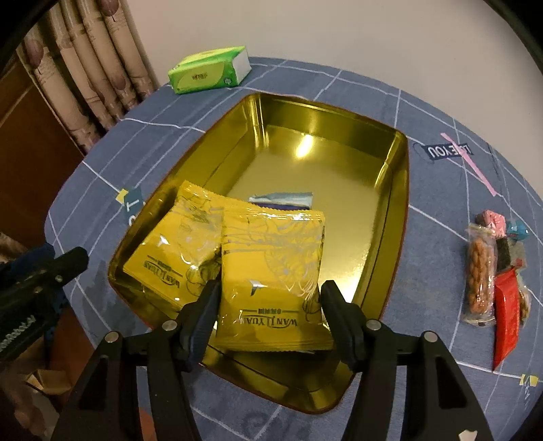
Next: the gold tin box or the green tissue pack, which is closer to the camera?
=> gold tin box
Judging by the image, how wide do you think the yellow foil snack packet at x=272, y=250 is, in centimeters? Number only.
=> 5.3
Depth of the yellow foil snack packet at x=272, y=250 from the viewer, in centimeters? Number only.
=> 11.9
